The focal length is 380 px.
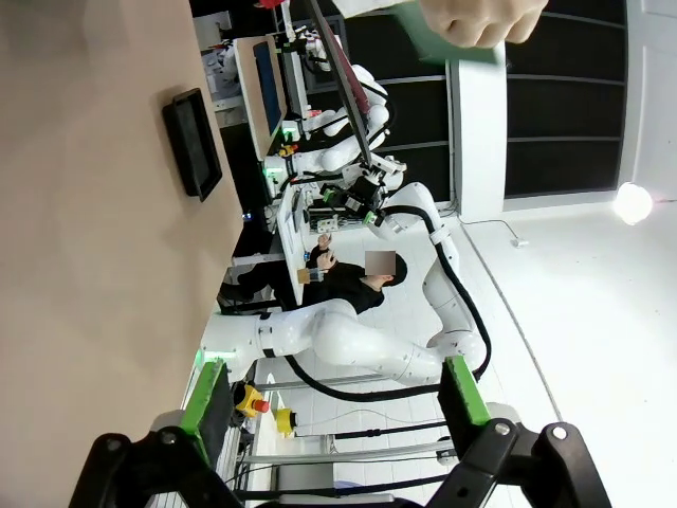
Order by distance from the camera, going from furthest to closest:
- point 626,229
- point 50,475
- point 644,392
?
point 626,229 → point 644,392 → point 50,475

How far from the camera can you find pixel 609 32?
11.349ft

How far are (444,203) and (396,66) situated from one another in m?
2.02

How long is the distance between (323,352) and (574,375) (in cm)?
292.8

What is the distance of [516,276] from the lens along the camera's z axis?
3.92 meters

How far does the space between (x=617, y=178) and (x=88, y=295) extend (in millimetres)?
6543

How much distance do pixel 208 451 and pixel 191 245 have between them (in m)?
0.57

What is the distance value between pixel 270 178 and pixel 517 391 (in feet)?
8.27

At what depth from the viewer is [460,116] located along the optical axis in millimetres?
4195

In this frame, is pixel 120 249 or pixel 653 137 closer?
pixel 120 249

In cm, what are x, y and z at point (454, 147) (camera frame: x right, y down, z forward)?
(148.6, -143.1, 460.9)

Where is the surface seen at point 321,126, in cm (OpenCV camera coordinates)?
(-11.3, -88.6, 244.7)

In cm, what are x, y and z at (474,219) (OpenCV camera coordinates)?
(187.1, -55.0, 502.1)

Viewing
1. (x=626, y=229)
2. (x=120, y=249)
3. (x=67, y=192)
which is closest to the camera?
(x=67, y=192)

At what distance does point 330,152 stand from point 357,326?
1201mm

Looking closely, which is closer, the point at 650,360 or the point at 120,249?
the point at 120,249

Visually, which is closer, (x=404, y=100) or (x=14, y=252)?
(x=14, y=252)

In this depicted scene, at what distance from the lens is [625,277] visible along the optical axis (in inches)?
140.52

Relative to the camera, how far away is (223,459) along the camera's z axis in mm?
881

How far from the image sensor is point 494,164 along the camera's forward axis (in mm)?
4547

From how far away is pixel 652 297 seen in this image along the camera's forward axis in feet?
10.59

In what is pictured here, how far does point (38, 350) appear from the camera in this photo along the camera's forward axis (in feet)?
0.83

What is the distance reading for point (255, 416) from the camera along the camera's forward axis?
1060 mm
